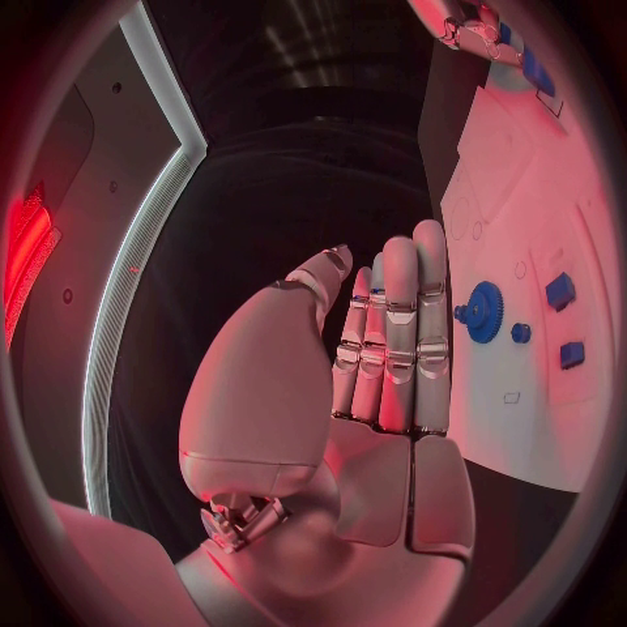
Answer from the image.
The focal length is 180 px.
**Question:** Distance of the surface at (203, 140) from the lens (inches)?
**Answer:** The camera is 40.8 in from the surface at (203, 140).

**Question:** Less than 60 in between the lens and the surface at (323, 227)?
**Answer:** yes

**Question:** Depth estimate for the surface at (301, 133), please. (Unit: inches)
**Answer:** The camera is 34.8 in from the surface at (301, 133).

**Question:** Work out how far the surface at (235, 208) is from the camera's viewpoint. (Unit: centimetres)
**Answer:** I'd estimate 79.9 cm.

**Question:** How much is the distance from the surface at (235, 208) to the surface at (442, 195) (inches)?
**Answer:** Close to 34.7 in.

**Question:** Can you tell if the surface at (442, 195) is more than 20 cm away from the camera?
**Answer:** yes

